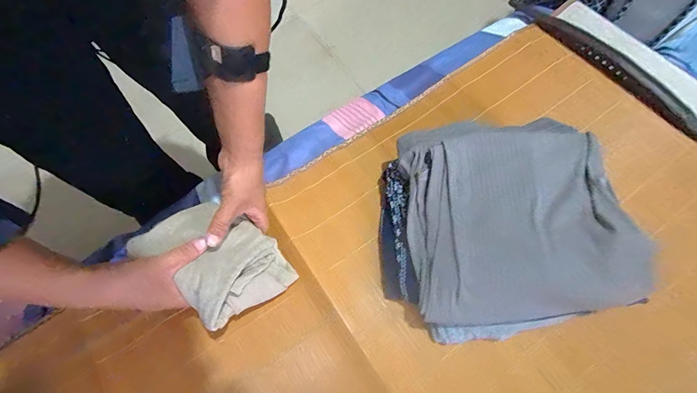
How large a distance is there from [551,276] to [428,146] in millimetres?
230

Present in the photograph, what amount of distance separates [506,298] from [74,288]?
494 mm

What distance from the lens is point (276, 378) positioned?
0.451 meters

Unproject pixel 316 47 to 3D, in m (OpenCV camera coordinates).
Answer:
(-0.127, -0.598, 1.295)

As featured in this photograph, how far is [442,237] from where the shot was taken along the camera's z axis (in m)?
0.448

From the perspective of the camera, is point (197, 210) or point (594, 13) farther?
point (594, 13)

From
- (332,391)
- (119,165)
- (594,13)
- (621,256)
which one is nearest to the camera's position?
(621,256)

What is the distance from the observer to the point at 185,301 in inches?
15.87

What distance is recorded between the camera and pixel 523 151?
1.453 ft

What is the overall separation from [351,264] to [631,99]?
0.617 meters

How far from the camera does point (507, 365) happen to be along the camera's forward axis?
18.18 inches

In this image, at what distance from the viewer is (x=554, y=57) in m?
0.665

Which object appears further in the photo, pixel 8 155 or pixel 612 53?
pixel 612 53

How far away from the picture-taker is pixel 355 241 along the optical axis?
0.522m

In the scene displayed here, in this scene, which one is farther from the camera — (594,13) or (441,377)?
(594,13)

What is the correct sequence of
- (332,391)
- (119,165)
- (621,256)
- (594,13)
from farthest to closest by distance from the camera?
(594,13), (119,165), (332,391), (621,256)

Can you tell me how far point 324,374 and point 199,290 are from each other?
8.19 inches

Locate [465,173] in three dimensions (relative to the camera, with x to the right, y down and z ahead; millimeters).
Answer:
(162, -31, 448)

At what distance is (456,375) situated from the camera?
0.456 meters

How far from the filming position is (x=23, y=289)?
0.999 ft

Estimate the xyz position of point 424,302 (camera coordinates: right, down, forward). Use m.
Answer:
(0.103, 0.144, 0.440)

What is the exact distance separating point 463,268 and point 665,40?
0.768 meters

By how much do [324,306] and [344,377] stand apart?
0.097 m
